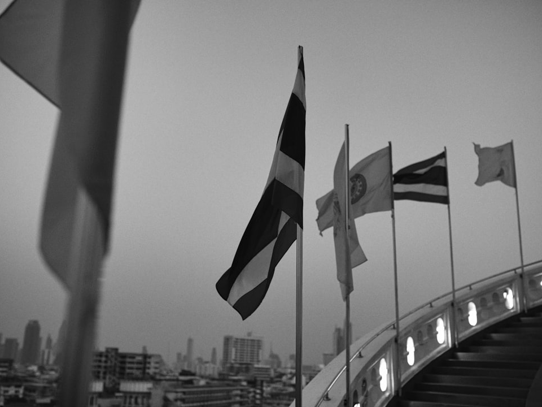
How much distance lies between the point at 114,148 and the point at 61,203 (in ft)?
1.02

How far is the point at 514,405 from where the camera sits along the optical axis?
7058 millimetres

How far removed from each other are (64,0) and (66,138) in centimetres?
77

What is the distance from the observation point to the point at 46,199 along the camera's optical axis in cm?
185

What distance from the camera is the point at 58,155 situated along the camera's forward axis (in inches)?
73.3

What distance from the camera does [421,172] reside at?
1035 cm

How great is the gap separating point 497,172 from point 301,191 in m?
9.37

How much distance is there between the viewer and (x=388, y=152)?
864 centimetres

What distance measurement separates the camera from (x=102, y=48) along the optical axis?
1.88 m

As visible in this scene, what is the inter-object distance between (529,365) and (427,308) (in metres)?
2.24

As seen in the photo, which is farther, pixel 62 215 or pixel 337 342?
pixel 337 342

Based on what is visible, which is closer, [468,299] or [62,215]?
[62,215]

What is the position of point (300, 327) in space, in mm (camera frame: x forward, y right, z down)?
(4831, 294, 1227)

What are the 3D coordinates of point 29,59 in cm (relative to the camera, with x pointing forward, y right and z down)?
(212, -105, -63)

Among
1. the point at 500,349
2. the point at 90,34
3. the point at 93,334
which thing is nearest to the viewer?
the point at 93,334

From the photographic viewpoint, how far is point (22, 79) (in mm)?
2110

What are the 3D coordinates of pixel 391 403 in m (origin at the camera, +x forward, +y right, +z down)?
(7.76, 1.92, 3.18)

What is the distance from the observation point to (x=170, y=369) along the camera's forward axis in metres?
6.16

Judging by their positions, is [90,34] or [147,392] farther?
[147,392]

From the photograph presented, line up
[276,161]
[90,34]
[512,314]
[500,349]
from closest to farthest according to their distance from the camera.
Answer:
[90,34] < [276,161] < [500,349] < [512,314]

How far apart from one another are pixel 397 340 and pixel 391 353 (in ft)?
0.87

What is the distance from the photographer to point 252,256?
185 inches

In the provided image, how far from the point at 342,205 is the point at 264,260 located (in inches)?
74.3
